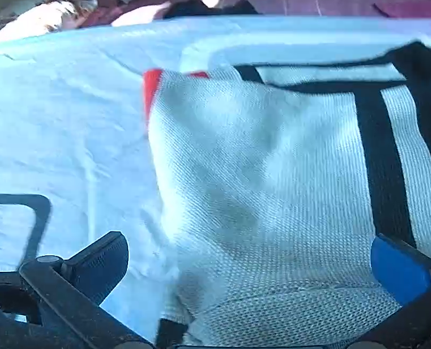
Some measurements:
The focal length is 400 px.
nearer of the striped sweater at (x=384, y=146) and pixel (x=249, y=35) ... striped sweater at (x=384, y=146)
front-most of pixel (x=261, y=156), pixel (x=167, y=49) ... pixel (x=261, y=156)
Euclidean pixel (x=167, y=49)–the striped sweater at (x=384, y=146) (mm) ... 194
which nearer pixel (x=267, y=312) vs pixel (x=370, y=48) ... pixel (x=267, y=312)
